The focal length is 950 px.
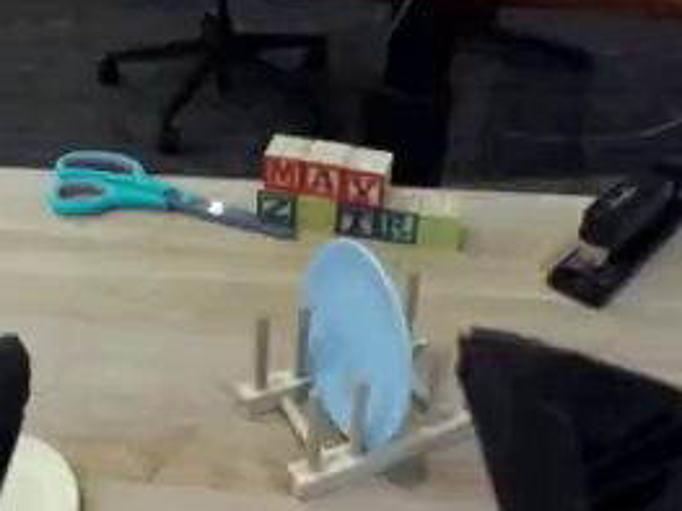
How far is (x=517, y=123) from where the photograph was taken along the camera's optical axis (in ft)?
8.726

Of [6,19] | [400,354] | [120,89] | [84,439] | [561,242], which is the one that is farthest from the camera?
[6,19]

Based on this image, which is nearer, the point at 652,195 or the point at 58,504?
the point at 58,504

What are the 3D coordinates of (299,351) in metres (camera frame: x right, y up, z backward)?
(-0.025, -0.057, -0.558)

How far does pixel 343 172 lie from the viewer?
680 mm

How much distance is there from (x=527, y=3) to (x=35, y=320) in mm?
1052

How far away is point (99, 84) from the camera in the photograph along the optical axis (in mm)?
2736

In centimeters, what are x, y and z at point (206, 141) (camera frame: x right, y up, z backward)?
(-35.8, 30.1, -248.9)

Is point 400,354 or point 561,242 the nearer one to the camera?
point 400,354

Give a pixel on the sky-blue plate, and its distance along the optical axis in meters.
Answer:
(351, 341), 0.528 meters

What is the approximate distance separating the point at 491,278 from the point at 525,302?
0.103 ft

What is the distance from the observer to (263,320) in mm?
529

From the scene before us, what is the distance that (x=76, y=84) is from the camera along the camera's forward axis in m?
2.730

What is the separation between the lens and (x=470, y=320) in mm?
646

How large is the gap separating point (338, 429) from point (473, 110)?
225.0cm

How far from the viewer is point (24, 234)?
687mm

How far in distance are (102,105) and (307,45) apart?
0.630 metres

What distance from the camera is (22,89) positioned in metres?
2.704
